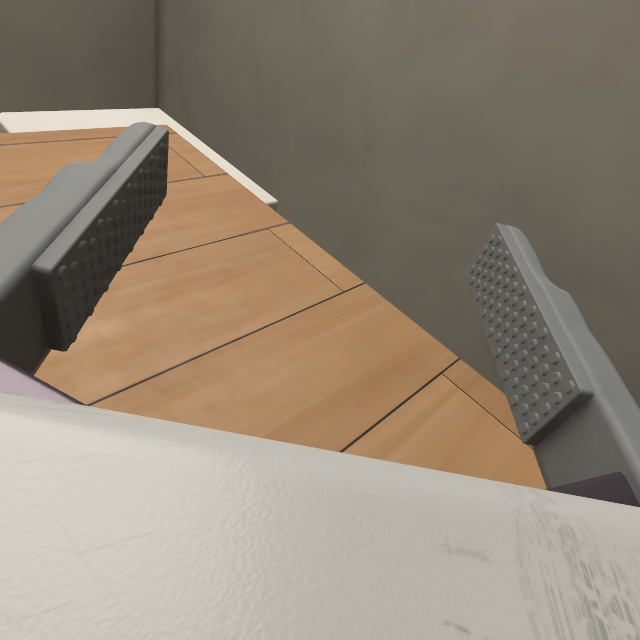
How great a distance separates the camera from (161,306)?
0.467 metres

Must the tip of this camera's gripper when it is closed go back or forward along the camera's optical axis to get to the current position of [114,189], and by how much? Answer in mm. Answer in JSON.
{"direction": "back", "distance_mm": 44}

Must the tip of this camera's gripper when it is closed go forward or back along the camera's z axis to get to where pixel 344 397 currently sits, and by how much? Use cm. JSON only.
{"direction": "forward", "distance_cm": 29.6}

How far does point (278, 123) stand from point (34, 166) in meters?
1.212

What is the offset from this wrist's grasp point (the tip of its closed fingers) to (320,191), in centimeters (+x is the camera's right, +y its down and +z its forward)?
(-0.2, -44.5, 148.7)

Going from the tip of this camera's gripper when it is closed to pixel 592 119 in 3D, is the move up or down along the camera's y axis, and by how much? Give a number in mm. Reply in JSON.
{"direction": "up", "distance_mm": 413}

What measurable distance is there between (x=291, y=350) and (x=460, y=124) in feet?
3.282

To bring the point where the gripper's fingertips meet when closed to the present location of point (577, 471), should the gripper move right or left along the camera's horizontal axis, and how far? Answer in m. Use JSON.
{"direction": "right", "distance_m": 0.050}

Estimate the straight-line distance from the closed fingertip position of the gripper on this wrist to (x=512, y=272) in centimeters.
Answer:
5.8

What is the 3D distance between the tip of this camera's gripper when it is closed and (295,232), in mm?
514

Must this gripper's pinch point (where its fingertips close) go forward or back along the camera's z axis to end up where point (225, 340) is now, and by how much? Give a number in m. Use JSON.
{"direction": "forward", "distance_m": 0.313}

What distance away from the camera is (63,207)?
0.087m

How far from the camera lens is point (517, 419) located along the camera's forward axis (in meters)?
0.110

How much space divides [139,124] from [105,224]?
0.044 m

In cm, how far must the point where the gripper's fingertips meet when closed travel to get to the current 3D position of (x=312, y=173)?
157.0

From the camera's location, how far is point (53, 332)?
0.086m

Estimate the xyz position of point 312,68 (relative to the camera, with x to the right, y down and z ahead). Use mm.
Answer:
(-25, -846, 1465)

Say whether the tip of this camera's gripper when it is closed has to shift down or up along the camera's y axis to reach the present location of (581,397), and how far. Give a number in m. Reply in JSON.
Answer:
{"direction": "down", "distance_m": 0.052}

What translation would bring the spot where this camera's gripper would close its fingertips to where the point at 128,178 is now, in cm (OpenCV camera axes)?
(-4.9, 0.3, -3.9)

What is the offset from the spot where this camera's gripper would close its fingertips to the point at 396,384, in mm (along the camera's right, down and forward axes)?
(78, 105, 327)
